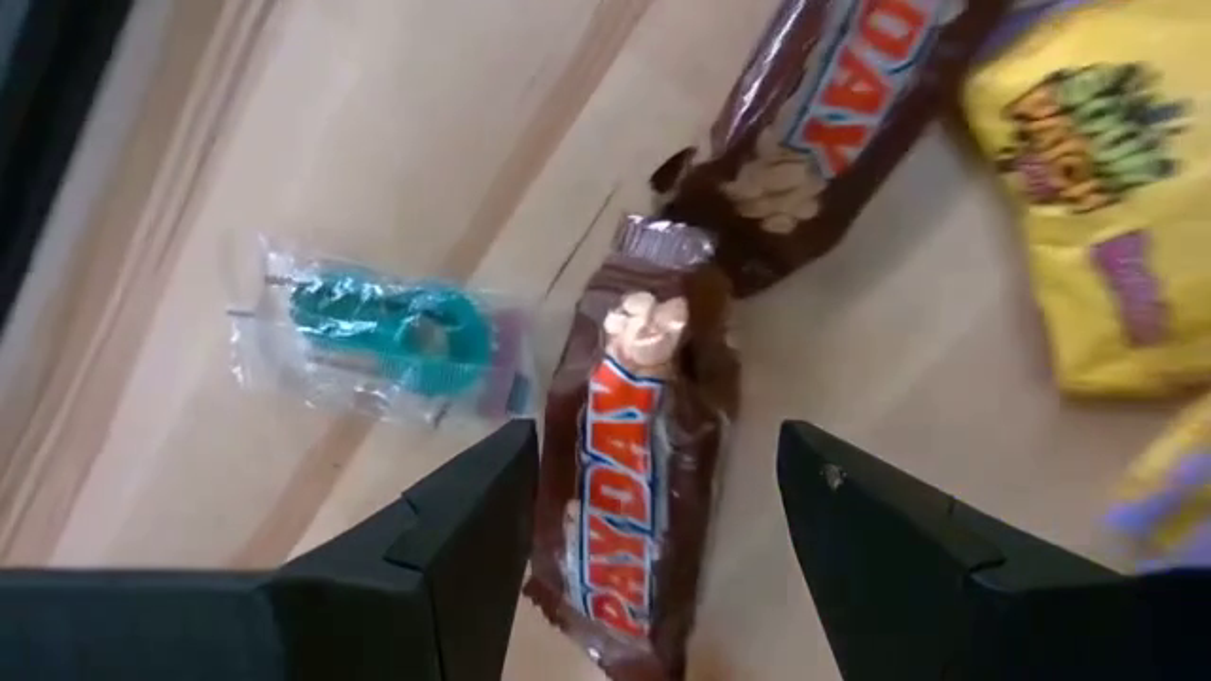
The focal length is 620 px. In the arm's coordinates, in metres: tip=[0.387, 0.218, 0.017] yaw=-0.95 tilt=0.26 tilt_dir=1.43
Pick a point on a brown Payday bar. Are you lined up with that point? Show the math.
Brown Payday bar: pixel (634, 473)
Where the gripper would land: (666, 452)
Gap right in the image ≈ -0.004 m
Gap up in the image ≈ -0.001 m
Image right, in the arm's axes = (cos(yaw), sin(yaw)) = (cos(-0.95), sin(-0.95)) = (0.582, -0.813)
Image up, in the arm's axes = (-sin(yaw), cos(yaw)) = (0.813, 0.582)
Move = gap right × image right + gap up × image up = -0.004 × (0.582, -0.813) + (-0.001) × (0.813, 0.582) = (-0.003, 0.003) m
Goal = tip + move = (0.387, 0.218) + (-0.003, 0.003) = (0.384, 0.221) m
Distance to move = √((-0.003)² + 0.003²) = 0.004 m
Lined up (within 0.02 m)? 0.004 < 0.02, so yes
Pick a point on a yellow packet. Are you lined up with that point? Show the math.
Yellow packet: pixel (1107, 190)
Where the gripper would land: (666, 452)
Gap right in the image ≈ 0.066 m
Gap up in the image ≈ 0.045 m
Image right, in the arm's axes = (cos(yaw), sin(yaw)) = (cos(-0.95), sin(-0.95)) = (0.582, -0.813)
Image up, in the arm's axes = (-sin(yaw), cos(yaw)) = (0.813, 0.582)
Move = gap right × image right + gap up × image up = 0.066 × (0.582, -0.813) + 0.045 × (0.813, 0.582) = (0.075, -0.027) m
Goal = tip + move = (0.387, 0.218) + (0.075, -0.027) = (0.462, 0.191) m
Distance to move = √(0.075² + (-0.027)²) = 0.080 m
Lined up (within 0.02 m)? 0.080 ≥ 0.02, so no
